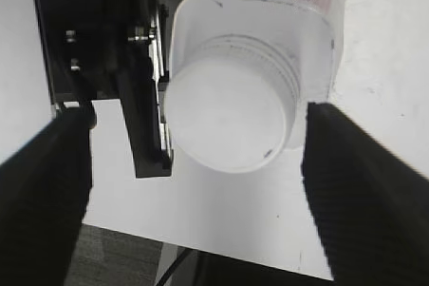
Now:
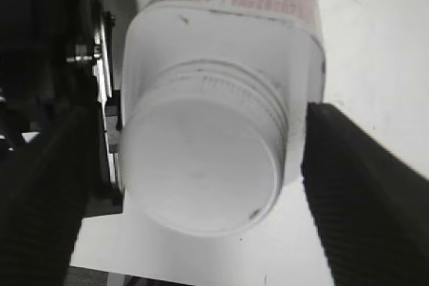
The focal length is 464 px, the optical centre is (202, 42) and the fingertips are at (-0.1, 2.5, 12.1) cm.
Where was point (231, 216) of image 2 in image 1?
[249, 155]
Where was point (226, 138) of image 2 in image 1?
[246, 91]
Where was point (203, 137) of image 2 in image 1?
[228, 90]
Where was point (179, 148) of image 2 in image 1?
[210, 98]
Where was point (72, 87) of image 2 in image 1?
[131, 64]
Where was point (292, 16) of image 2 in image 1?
[308, 2]
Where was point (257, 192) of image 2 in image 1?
[270, 135]
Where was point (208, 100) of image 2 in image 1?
[233, 63]
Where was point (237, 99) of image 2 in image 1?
[256, 63]
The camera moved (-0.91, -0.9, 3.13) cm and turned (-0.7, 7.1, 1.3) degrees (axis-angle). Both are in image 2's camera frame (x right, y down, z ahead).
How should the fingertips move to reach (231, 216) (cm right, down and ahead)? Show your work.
Match in image 1: (249, 155)
Lens distortion: small
Corrected for the turn = (249, 155) rotated by (0.7, -7.1, -1.3) degrees = (194, 148)
Disparity in y = 148 - 216 = -68 px
Pixels from centre = 148 - 42 = 106 px
Depth = (focal length * move down - pixels from centre * move ahead) / disparity = (464 * (-0.9) - 106 * 3.13) / (-68) = (-417.6 - 331.78) / (-68) = -749.38 / (-68) = 11.0 cm
Right of the camera = (x - centre x) * depth / focal length = (231 - 202) * 11.0 / 464 = 0.7 cm
Down from the camera = (y - centre y) * depth / focal length = (216 - 42) * 11.0 / 464 = 4.1 cm
Offset = (right, down, depth) - fingertips = (0.7, 4.1, 11.0) - (-0.1, 2.5, 12.1) = (0.8, 1.6, -1.1) cm
If I closed now, would that point be between the fingertips? yes
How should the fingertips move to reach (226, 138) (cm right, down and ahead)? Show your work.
Match in image 1: (246, 91)
Lens distortion: small
Corrected for the turn = (246, 91) rotated by (0.7, -7.1, -1.3) degrees = (189, 85)
Disparity in y = 85 - 138 = -53 px
Pixels from centre = 85 - 42 = 43 px
Depth = (focal length * move down - pixels from centre * move ahead) / disparity = (464 * (-0.9) - 43 * 3.13) / (-53) = (-417.6 - 134.59) / (-53) = -552.19 / (-53) = 10.4 cm
Right of the camera = (x - centre x) * depth / focal length = (226 - 202) * 10.4 / 464 = 0.5 cm
Down from the camera = (y - centre y) * depth / focal length = (138 - 42) * 10.4 / 464 = 2.2 cm
Offset = (right, down, depth) - fingertips = (0.5, 2.2, 10.4) - (-0.1, 2.5, 12.1) = (0.6, -0.3, -1.7) cm
If I closed now, would that point be between the fingertips? maybe
